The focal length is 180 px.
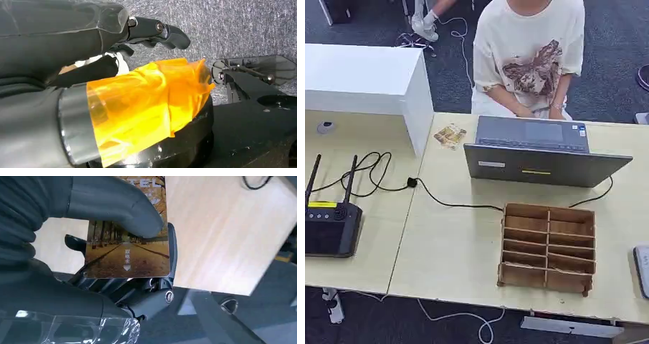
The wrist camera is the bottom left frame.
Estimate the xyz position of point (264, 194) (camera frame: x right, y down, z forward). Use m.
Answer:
(0.235, -0.133, 0.351)

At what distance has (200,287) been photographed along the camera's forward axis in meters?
0.384

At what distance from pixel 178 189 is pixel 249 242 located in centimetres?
22.3

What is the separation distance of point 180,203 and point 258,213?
19.9cm

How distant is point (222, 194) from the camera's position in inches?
12.16

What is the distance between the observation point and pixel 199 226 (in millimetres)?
317

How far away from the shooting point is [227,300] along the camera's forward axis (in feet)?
5.866

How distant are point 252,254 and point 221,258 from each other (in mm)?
101

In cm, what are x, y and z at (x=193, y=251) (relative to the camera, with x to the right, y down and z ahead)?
(8.4, -1.6, 33.4)

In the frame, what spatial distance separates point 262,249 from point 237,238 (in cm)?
10.3

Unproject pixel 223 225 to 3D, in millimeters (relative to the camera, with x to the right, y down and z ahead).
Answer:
(143, -66, 338)

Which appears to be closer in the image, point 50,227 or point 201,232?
point 50,227

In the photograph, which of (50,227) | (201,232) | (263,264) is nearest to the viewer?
(50,227)

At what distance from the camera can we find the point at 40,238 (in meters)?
0.221

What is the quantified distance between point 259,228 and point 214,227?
0.443 feet

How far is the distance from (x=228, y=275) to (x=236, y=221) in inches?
4.94

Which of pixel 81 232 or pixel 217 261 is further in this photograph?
pixel 217 261

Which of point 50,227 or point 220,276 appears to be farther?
point 220,276

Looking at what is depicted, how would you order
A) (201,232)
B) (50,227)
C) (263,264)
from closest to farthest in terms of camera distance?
(50,227) < (201,232) < (263,264)

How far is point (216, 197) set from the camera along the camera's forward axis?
0.306 meters

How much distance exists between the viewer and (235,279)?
0.421m

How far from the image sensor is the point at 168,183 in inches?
10.30

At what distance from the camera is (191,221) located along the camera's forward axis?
1.003 feet
